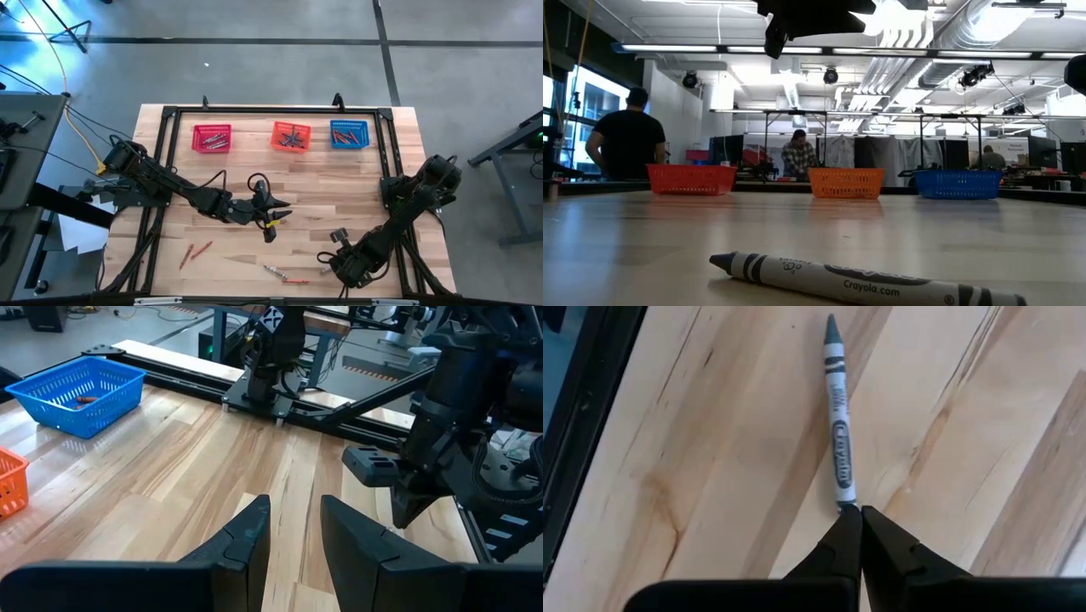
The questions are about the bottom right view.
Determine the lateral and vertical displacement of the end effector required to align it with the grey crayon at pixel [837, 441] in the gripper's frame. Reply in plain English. Needs 1.0 centimeters left and 2.3 centimeters up to point at the grey crayon at pixel [837, 441].
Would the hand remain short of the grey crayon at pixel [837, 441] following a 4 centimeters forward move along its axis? no
